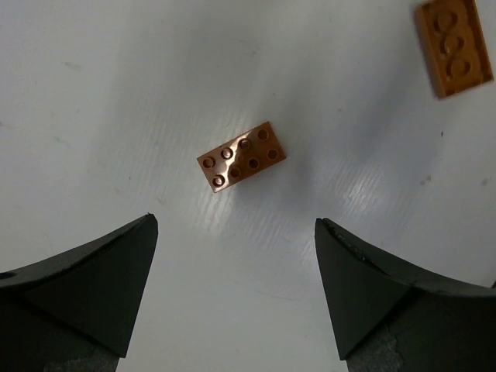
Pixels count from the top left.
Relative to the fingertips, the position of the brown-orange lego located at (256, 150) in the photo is higher.
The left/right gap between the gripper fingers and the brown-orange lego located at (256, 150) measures 1.2 cm right.
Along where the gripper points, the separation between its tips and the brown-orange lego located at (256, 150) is 8.8 cm.
